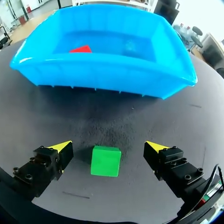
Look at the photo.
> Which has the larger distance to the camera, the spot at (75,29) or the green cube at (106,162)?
spot at (75,29)
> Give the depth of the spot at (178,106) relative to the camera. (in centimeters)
14.3
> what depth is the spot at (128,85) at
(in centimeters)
11.5
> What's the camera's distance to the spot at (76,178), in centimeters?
10.8
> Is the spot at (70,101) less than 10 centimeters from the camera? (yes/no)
No.
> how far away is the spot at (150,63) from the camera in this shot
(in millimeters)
70
